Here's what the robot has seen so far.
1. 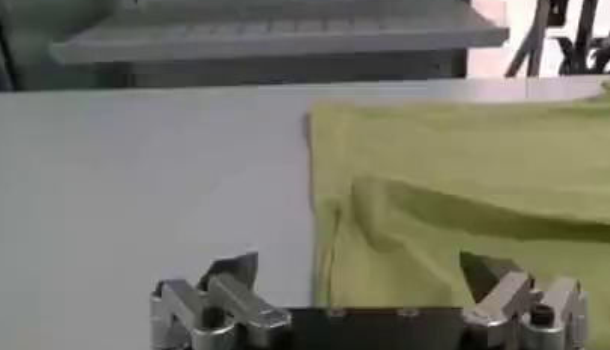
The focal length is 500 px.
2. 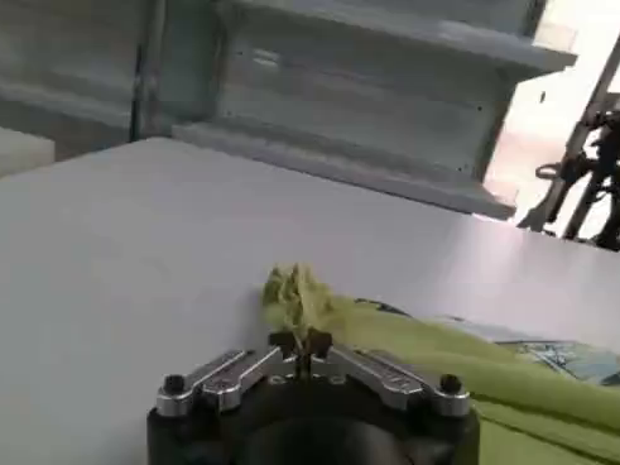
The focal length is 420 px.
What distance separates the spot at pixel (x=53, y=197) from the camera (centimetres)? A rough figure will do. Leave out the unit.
32
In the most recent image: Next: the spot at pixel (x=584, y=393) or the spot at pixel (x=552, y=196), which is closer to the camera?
spot at pixel (x=584, y=393)
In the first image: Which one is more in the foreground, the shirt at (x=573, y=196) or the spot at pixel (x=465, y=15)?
shirt at (x=573, y=196)
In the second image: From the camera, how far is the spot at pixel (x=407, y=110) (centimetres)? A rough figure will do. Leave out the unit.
138
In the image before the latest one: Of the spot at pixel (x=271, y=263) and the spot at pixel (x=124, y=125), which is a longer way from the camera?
spot at pixel (x=124, y=125)
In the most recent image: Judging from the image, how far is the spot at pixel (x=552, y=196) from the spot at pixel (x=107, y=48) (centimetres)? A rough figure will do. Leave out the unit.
141
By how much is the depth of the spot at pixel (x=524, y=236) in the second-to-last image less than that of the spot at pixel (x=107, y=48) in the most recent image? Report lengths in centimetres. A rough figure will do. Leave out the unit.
110
